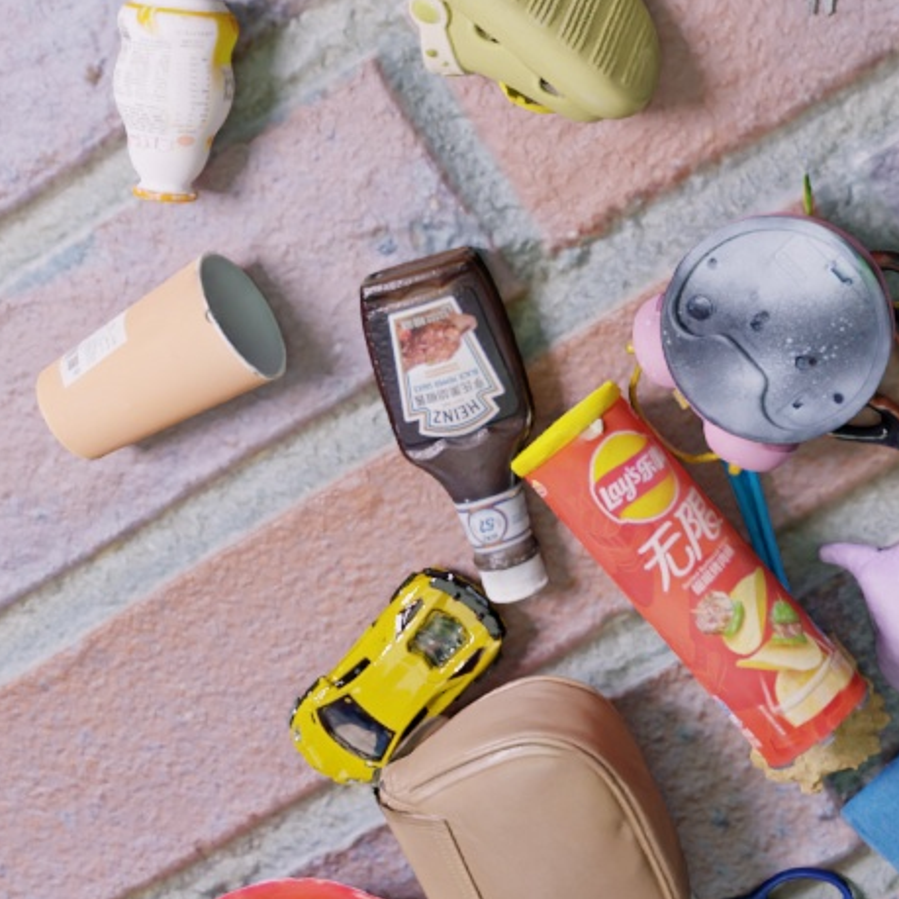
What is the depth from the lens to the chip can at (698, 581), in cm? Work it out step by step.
Edges: (560, 416), (852, 768)
True size across the line of sight ≈ 24.2 cm
Size in the image = √((852 - 560)² + (768 - 416)²) = 457 px
Focal length ≈ 1800 px
Distance = focal length · true size / size in the image = 1800 · 24.2 / 457 = 95.3 cm
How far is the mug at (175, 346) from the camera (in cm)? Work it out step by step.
Edges: (39, 410), (269, 303)
True size across the line of sight ≈ 13.9 cm
Size in the image = √((269 - 39)² + (410 - 303)²) = 254 px
Distance = focal length · true size / size in the image = 1800 · 13.9 / 254 = 98.5 cm
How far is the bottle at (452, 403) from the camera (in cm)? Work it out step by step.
Edges: (412, 260), (526, 598)
True size across the line of sight ≈ 19.7 cm
Size in the image = √((526 - 412)² + (598 - 260)²) = 357 px
Distance = focal length · true size / size in the image = 1800 · 19.7 / 357 = 99.3 cm
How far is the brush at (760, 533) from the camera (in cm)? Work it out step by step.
Edges: (758, 473), (791, 783)
True size across the line of sight ≈ 17.4 cm
Size in the image = √((791 - 758)² + (783 - 473)²) = 312 px
Distance = focal length · true size / size in the image = 1800 · 17.4 / 312 = 100.4 cm
